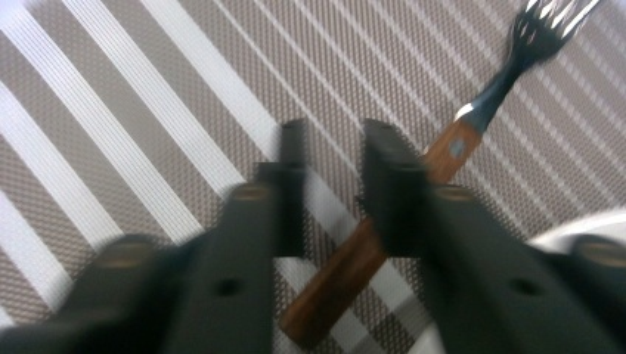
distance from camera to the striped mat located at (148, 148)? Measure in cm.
12.0 cm
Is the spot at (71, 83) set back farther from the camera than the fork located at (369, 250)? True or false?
true
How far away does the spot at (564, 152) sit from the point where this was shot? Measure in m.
0.135 m
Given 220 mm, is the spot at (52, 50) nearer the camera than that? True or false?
true
